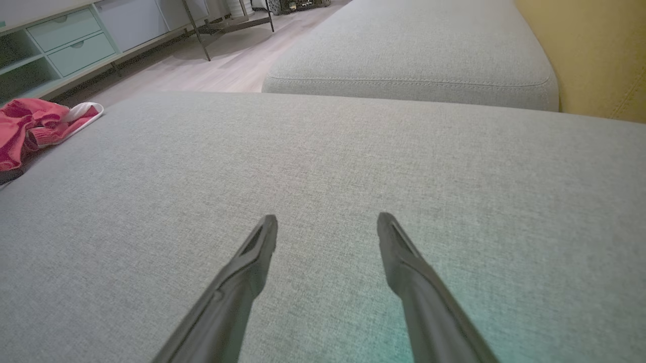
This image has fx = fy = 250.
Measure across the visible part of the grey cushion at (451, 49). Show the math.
Physical size ≈ 48.8 cm
Edge pixels: (300, 40), (545, 56)
Apparent size = √((545 − 300)² + (56 − 40)²) = 246 px
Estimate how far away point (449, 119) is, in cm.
24.4
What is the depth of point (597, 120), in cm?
22.8
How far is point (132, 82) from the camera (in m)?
1.778
